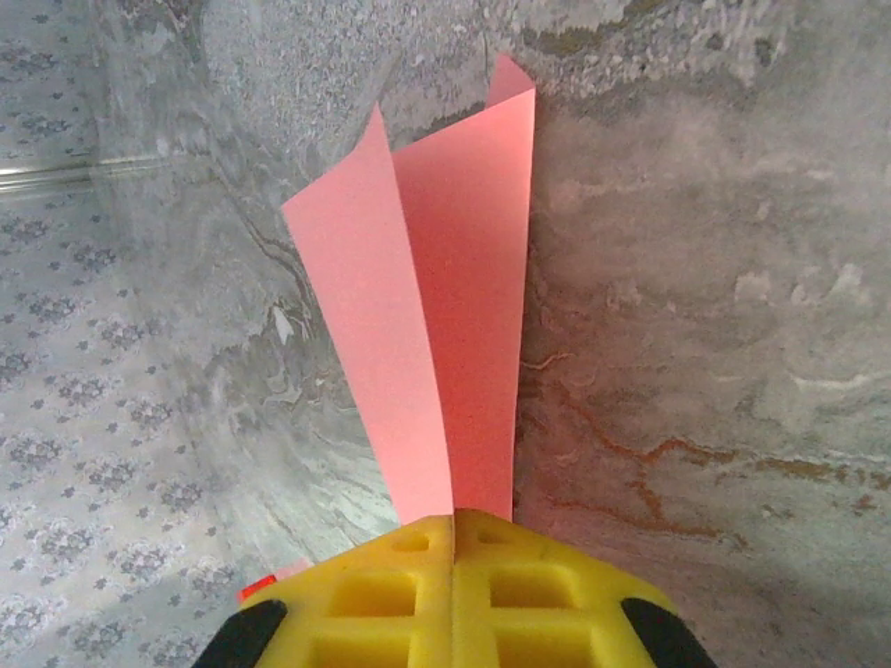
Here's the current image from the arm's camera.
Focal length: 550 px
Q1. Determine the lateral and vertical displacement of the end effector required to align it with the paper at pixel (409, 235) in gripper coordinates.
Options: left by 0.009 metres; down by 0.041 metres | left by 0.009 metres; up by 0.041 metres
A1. left by 0.009 metres; up by 0.041 metres

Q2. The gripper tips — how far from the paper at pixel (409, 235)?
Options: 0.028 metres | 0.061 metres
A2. 0.061 metres

